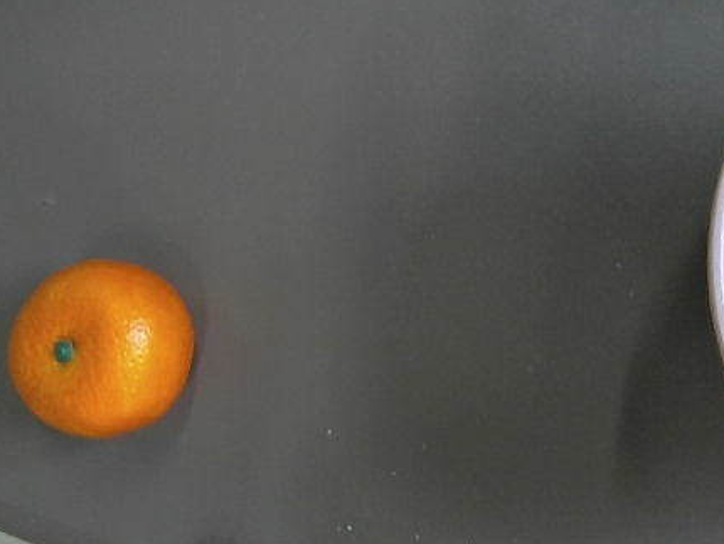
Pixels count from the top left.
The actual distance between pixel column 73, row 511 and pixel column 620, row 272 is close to 26.1 cm.
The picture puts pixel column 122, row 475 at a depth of 35.0 cm.
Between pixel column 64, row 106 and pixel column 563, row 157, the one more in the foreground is pixel column 563, row 157.
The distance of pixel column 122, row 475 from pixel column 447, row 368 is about 15.4 cm.
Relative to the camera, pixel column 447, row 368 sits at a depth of 32.5 cm.
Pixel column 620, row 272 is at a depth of 31.4 cm.
